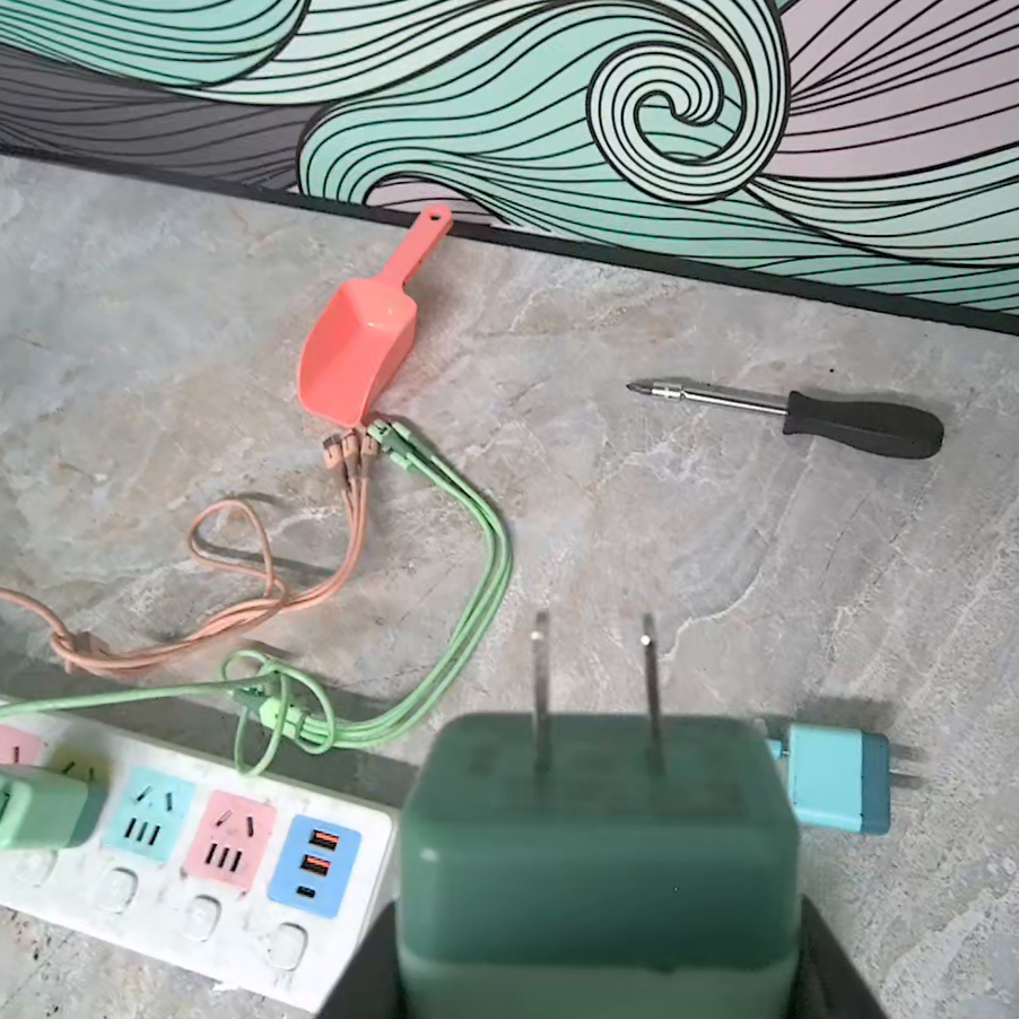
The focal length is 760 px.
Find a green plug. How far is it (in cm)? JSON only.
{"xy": [594, 844], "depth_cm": 7.2}
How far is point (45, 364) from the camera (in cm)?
49.6
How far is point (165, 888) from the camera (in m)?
0.338
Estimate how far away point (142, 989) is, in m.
0.350
